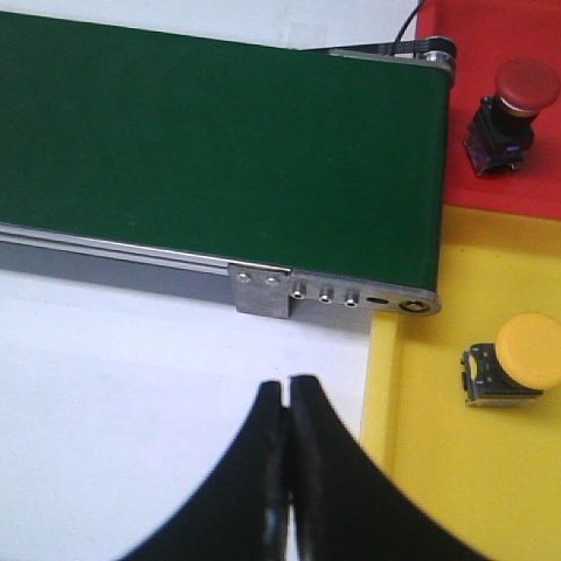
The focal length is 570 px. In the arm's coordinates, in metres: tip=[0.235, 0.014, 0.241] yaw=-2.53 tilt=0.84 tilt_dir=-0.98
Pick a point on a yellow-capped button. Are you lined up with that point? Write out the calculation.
Yellow-capped button: at (535, 350)
Spot straight below the gripper: (293, 516)
Gap right in the picture ≈ 0.117 m
Gap up in the picture ≈ 0.066 m
Picture right, in the arm's axes = (cos(yaw), sin(yaw)) = (cos(-2.53), sin(-2.53)) = (-0.819, -0.574)
Picture up, in the arm's axes = (-sin(yaw), cos(yaw)) = (0.574, -0.819)
Move = gap right × picture right + gap up × picture up = 0.117 × (-0.819, -0.574) + 0.066 × (0.574, -0.819) = (-0.058, -0.121) m
Target = tip + move = (0.235, 0.014) + (-0.058, -0.121) = (0.177, -0.107) m
Distance to move = √((-0.058)² + (-0.121)²) = 0.134 m
Lined up (within 0.02 m)? 0.134 ≥ 0.02, so no
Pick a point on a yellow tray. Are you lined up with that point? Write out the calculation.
Yellow tray: at (553, 478)
Spot straight below the gripper: (293, 516)
Gap right in the picture ≈ 0.147 m
Gap up in the picture ≈ 0.018 m
Picture right, in the arm's axes = (cos(yaw), sin(yaw)) = (cos(-2.53), sin(-2.53)) = (-0.819, -0.574)
Picture up, in the arm's axes = (-sin(yaw), cos(yaw)) = (0.574, -0.819)
Move = gap right × picture right + gap up × picture up = 0.147 × (-0.819, -0.574) + 0.018 × (0.574, -0.819) = (-0.110, -0.099) m
Target = tip + move = (0.235, 0.014) + (-0.110, -0.099) = (0.125, -0.085) m
Distance to move = √((-0.110)² + (-0.099)²) = 0.148 m
Lined up (within 0.02 m)? 0.148 ≥ 0.02, so no
